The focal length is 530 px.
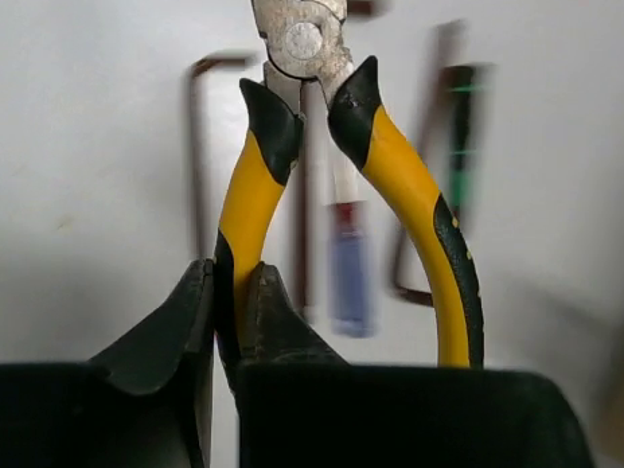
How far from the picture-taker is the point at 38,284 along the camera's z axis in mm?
238

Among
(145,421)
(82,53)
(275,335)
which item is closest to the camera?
(145,421)

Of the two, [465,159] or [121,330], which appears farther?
[465,159]

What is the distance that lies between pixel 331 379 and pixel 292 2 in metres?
0.116

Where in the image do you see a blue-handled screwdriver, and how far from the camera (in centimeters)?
(350, 279), 28.5 centimeters

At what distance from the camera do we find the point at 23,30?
0.224m

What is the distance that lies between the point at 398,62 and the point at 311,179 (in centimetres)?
7.8

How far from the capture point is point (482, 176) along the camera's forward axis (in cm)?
30.2

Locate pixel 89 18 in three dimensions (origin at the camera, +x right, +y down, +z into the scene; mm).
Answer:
(-103, -100, 231)

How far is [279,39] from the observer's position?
130 millimetres

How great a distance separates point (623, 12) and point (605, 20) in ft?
0.042

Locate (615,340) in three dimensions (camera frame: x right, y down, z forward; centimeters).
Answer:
(18.4, 6.5, 34.3)

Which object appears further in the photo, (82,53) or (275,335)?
(82,53)

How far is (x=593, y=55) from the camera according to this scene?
31.5 centimetres

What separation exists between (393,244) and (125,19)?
177mm

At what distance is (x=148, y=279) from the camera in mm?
253

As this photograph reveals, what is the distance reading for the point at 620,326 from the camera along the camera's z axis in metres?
0.343

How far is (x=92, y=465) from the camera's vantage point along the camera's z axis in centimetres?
4.2

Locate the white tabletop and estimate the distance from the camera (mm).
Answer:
[11, 90], 225 mm

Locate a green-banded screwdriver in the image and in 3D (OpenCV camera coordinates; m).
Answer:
(460, 144), at (0.080, -0.049, 0.296)
